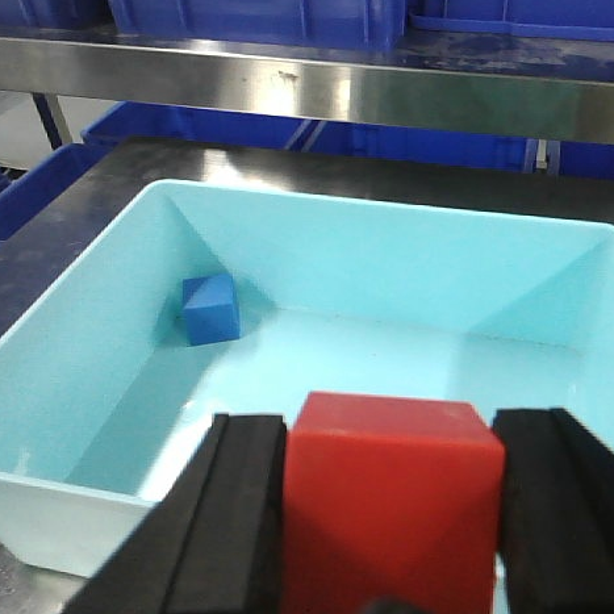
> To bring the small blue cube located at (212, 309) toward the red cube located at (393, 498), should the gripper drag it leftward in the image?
No.
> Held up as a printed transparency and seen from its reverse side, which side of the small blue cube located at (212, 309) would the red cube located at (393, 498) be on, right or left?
Left.
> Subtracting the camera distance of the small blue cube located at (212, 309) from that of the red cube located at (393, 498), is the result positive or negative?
Negative.
